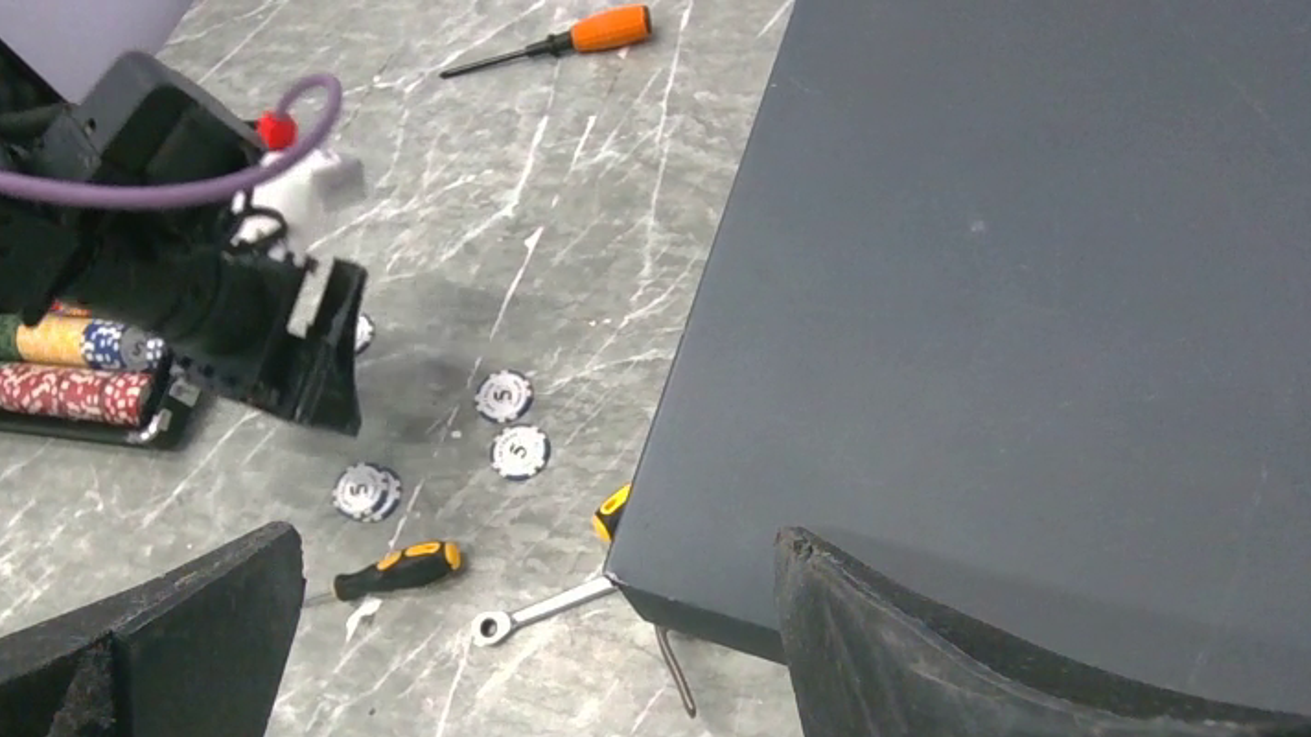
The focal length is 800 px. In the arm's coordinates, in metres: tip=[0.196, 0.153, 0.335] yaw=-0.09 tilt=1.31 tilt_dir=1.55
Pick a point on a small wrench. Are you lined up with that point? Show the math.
Small wrench: at (498, 625)
Going straight down, the gripper lands at: (709, 714)
Offset right in the image ≈ -0.123 m
Offset up in the image ≈ 0.055 m
Image right, in the arm's axes = (cos(yaw), sin(yaw)) = (cos(-0.09), sin(-0.09)) = (0.996, -0.090)
Image up, in the arm's axes = (-sin(yaw), cos(yaw)) = (0.090, 0.996)
Move = offset right × image right + offset up × image up = -0.123 × (0.996, -0.090) + 0.055 × (0.090, 0.996) = (-0.118, 0.066) m
New position = tip + move = (0.196, 0.153) + (-0.118, 0.066) = (0.078, 0.219) m
Length of the move = √((-0.118)² + 0.066²) = 0.135 m
Lined up (within 0.02 m)? 0.135 ≥ 0.02, so no
